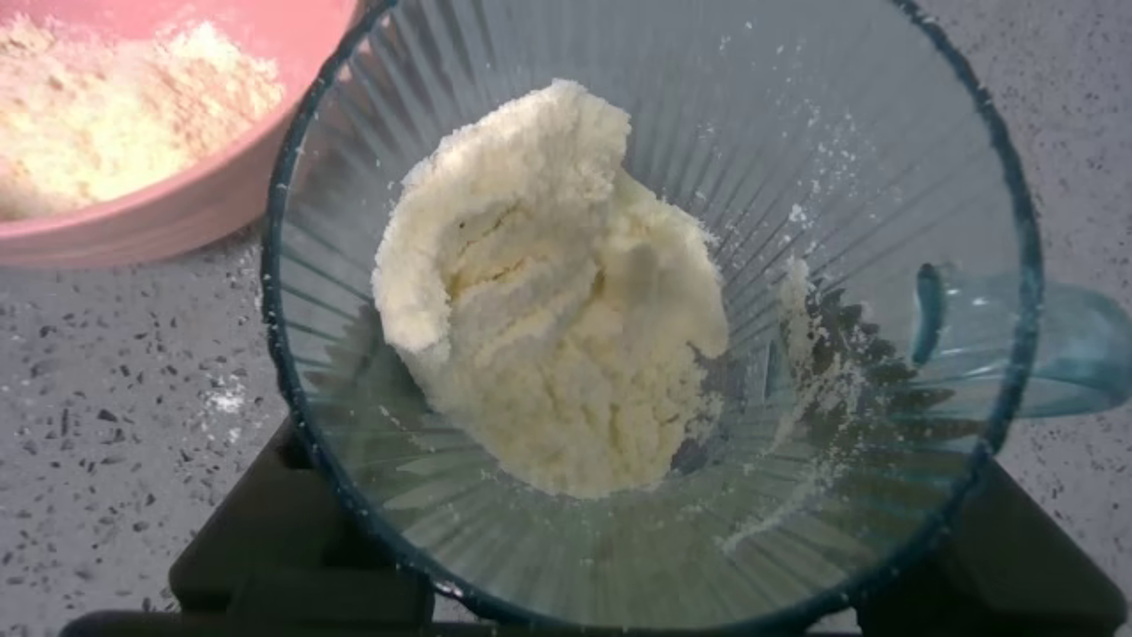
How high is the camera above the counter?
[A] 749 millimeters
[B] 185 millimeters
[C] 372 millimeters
B
